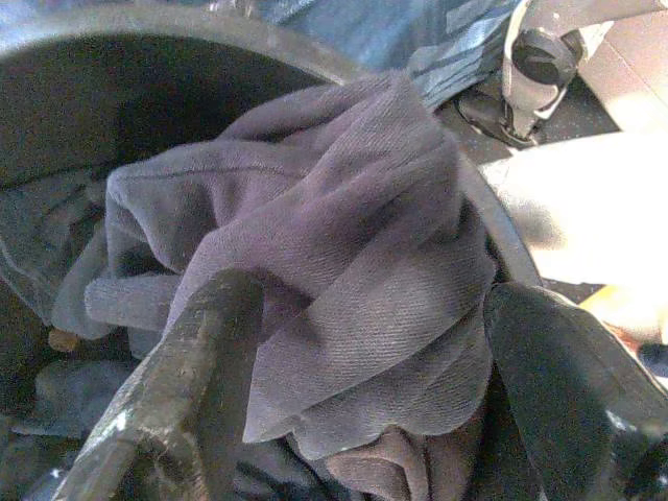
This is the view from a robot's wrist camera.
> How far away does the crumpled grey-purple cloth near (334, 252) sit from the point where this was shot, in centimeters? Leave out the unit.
10.6
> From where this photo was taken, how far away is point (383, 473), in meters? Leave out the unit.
0.131
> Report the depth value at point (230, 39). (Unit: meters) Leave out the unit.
0.125
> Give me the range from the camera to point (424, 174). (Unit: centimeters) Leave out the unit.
9.9
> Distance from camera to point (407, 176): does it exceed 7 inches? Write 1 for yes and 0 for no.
0
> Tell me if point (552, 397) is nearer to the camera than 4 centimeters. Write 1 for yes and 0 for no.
0
